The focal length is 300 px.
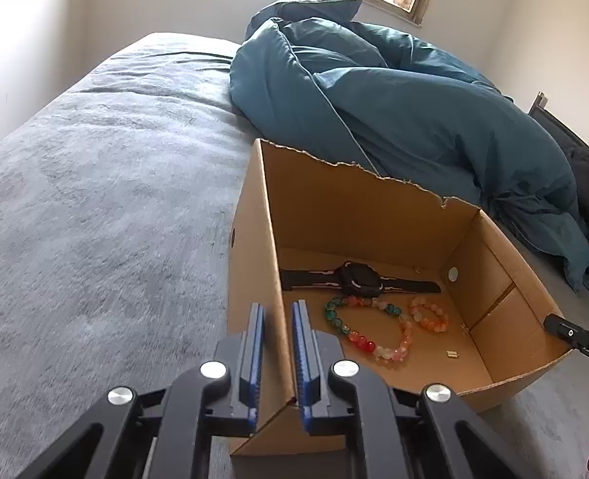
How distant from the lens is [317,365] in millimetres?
83

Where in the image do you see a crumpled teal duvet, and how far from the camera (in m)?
(395, 108), 0.466 m

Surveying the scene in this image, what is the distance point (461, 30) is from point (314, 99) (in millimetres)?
1937

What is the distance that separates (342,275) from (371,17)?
1903 mm

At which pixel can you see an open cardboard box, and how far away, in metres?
(371, 215), 0.312 metres

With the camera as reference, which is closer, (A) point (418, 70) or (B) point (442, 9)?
(A) point (418, 70)

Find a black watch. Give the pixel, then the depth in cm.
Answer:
(359, 276), 30.4 cm

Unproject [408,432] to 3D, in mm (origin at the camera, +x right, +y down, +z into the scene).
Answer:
(33, 53, 67)

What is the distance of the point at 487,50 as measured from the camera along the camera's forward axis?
153.4cm

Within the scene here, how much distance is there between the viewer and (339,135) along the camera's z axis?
480mm

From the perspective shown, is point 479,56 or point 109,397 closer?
point 109,397

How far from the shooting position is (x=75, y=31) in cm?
109.2

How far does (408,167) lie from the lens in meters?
0.515

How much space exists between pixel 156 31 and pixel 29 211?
175.2cm

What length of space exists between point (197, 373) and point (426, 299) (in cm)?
31.9

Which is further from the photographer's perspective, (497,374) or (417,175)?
(417,175)

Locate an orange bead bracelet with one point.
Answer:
[434, 327]

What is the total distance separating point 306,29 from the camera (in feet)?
1.946

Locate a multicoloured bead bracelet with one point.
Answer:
(359, 342)

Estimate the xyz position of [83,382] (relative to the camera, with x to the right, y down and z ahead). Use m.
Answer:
(-0.135, 0.094, 0.142)

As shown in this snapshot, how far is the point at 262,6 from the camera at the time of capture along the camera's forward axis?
53.50 inches

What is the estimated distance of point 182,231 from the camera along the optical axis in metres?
0.282
